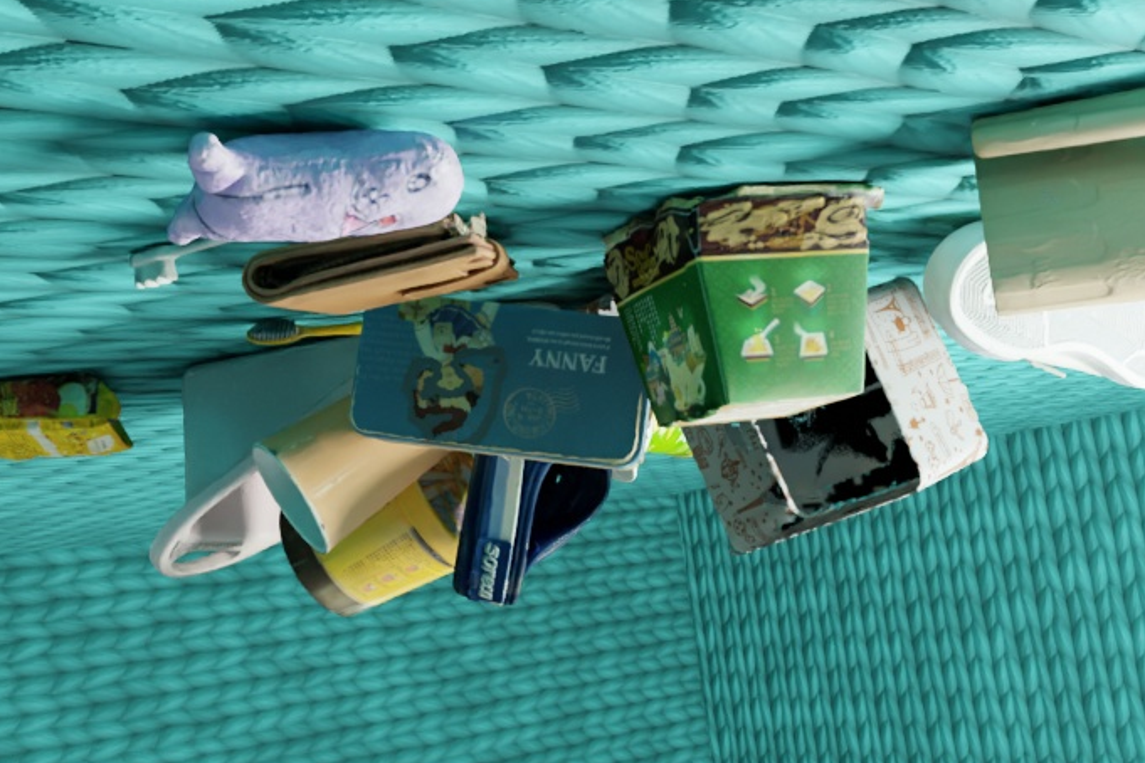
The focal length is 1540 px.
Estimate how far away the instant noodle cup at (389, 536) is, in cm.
104.4
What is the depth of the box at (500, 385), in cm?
87.6
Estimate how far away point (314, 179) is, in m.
0.543
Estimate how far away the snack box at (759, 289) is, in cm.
78.3
